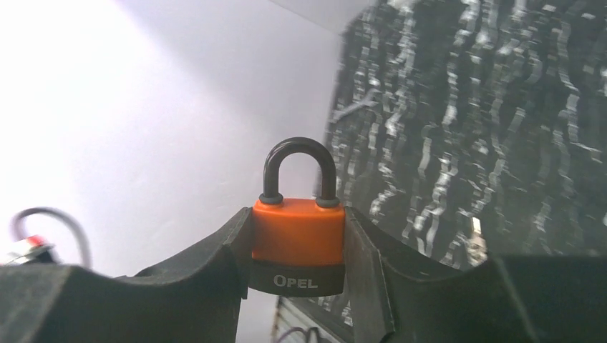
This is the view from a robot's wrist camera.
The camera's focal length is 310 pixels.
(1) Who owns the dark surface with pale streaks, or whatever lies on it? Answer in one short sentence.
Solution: I can't tell who owns it from the photo.
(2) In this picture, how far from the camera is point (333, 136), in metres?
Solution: 0.753 m
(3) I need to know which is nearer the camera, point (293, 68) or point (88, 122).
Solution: point (88, 122)
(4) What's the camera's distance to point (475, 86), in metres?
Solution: 0.414 m
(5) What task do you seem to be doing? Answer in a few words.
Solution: Picking up a padlock
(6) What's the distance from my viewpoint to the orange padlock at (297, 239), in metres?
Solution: 0.132 m
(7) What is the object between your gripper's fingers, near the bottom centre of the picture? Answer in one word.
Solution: Padlock
